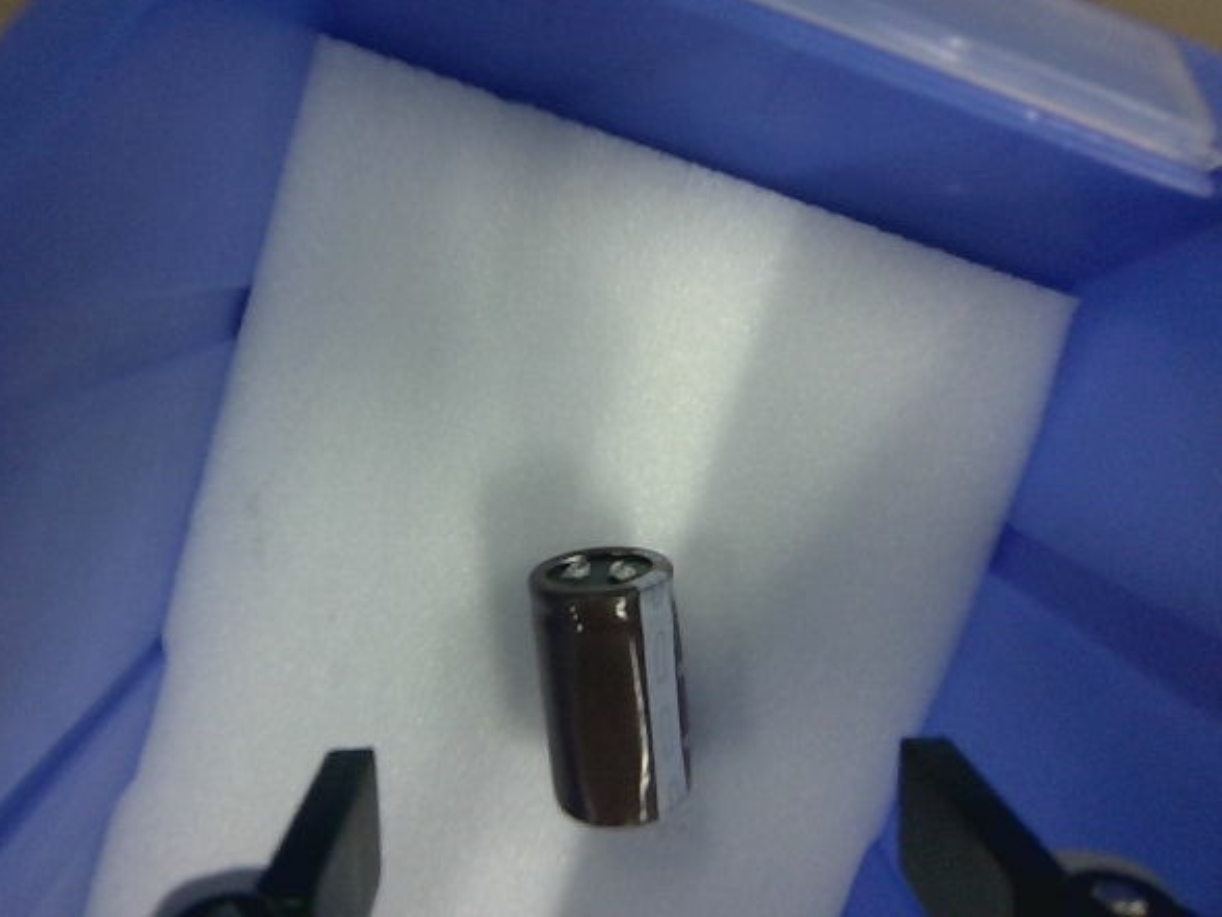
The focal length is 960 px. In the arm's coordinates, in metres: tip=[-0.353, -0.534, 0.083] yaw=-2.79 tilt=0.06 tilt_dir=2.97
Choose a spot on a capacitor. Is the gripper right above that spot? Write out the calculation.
Capacitor: pixel (605, 610)
Where the gripper would land: (609, 671)
Error right in the image ~ -0.002 m
Error up in the image ~ 0.013 m
Image right, in the arm's axes = (cos(yaw), sin(yaw)) = (cos(-2.79), sin(-2.79)) = (-0.939, -0.344)
Image up, in the arm's axes = (-sin(yaw), cos(yaw)) = (0.344, -0.939)
Move = error right * image right + error up * image up = -0.002 * (-0.939, -0.344) + 0.013 * (0.344, -0.939) = (0.006, -0.012) m
New position = tip + move = (-0.353, -0.534) + (0.006, -0.012) = (-0.347, -0.546) m
Length of the move = sqrt(0.006**2 + (-0.012)**2) = 0.013 m
Lined up (within 0.02 m)? 0.013 < 0.02, so yes
